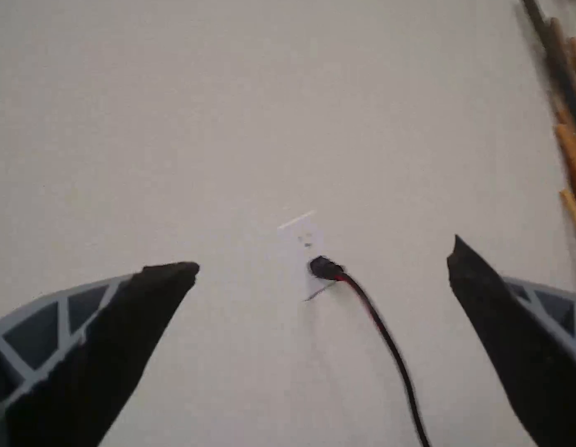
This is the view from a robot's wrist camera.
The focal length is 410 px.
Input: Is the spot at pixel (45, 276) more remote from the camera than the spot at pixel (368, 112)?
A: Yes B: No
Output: B: No
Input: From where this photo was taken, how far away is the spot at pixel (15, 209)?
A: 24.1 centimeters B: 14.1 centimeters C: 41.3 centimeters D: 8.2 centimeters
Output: C: 41.3 centimeters
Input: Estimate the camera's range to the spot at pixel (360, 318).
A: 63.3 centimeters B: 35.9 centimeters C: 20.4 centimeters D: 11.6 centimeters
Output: A: 63.3 centimeters
